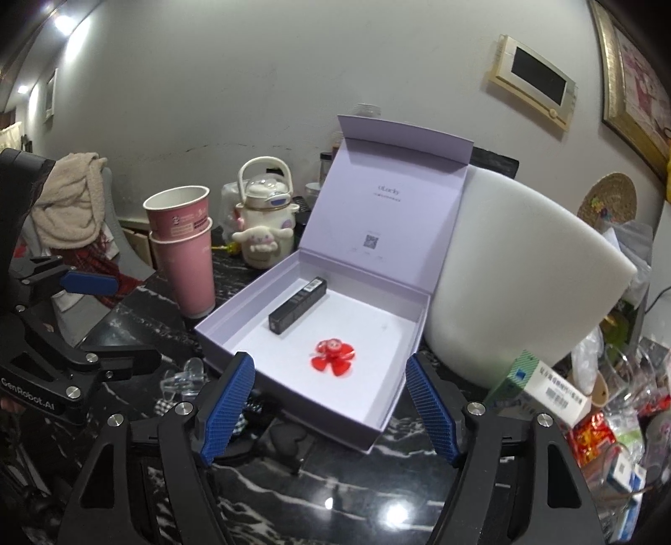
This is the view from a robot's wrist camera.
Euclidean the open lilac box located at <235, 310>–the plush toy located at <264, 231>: 14.2 cm.
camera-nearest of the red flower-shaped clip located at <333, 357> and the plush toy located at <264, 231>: The red flower-shaped clip.
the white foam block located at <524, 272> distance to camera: 21.3 cm.
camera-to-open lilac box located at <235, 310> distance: 31.6 cm.
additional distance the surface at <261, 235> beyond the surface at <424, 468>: 18.9 cm.
